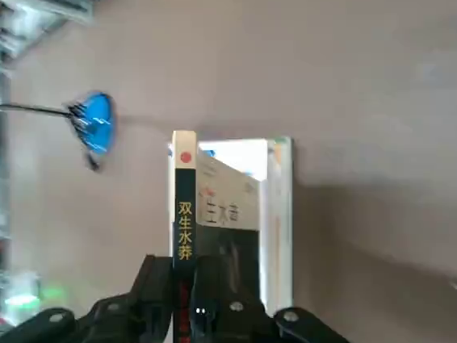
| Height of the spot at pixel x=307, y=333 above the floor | 8.4in |
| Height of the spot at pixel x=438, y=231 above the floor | 0.0in |
